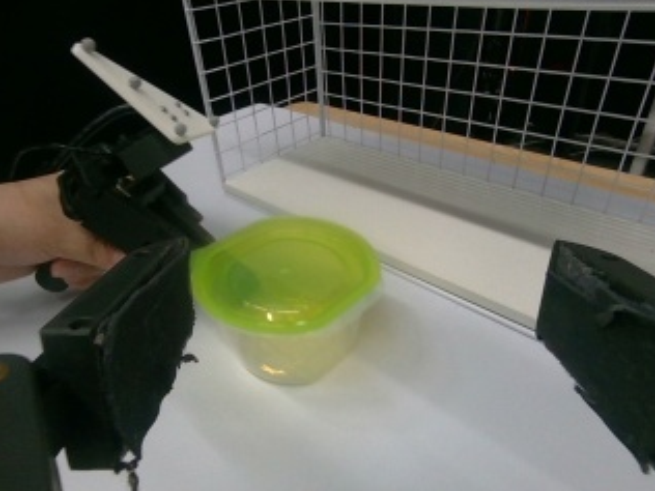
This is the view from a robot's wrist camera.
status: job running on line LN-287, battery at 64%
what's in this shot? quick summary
A clear plastic tub with a green lid sits on a white table by a white wire rack, with gripper jaws in the foreground and a hand wearing a black device at left.

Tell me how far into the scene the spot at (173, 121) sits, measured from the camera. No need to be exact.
0.26 meters.

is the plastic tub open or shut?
Shut, lid on

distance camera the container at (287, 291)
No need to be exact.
0.27 meters.

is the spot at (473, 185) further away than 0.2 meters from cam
Yes.

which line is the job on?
The job is on line LN-287.

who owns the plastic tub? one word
Unknown

